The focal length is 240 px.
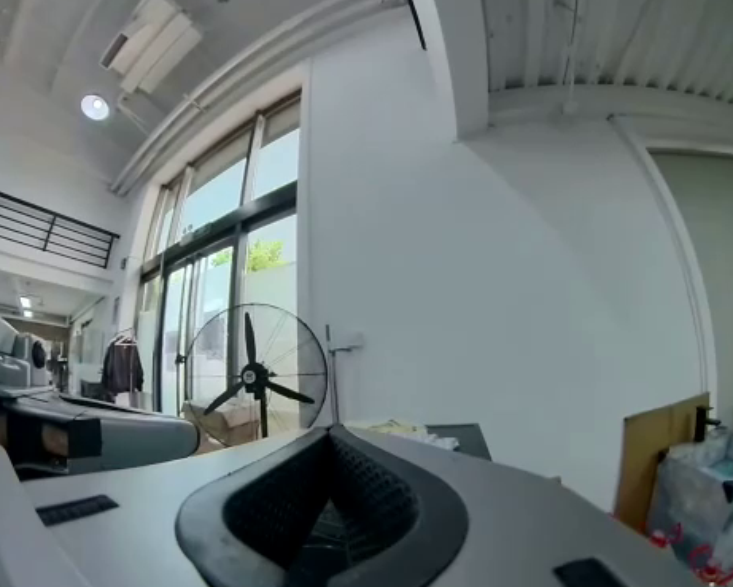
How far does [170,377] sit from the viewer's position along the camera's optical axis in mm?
2053

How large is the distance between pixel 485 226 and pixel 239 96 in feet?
11.069

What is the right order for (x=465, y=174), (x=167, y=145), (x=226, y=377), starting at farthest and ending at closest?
(x=167, y=145) → (x=226, y=377) → (x=465, y=174)

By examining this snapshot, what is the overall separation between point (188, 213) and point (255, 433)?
2.951 metres

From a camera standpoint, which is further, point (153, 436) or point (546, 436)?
point (546, 436)

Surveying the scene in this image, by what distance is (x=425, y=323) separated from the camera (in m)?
1.174

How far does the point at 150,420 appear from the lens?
3.77 inches

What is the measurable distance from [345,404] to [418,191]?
1.254 meters

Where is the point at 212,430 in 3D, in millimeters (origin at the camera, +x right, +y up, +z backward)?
(-900, -813, -1127)

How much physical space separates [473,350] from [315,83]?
106.53 inches

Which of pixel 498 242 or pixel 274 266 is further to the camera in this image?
pixel 274 266

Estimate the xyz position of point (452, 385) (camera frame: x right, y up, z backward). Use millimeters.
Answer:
(411, -428, -1071)

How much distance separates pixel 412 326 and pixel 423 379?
26.1cm

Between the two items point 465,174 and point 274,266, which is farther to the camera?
point 274,266

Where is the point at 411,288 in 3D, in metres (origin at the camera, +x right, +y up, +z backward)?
(0.228, 0.025, -1.233)

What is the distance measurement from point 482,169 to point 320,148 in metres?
1.156

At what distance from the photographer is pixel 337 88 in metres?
1.809

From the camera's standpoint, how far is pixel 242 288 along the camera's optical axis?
6.486 ft

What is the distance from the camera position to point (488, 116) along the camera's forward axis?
125.4 centimetres

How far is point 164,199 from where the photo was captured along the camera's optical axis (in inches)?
122.70

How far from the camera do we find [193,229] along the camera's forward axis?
2.361m

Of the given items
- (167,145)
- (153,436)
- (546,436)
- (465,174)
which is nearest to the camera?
(153,436)

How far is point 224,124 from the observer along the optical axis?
266.1cm
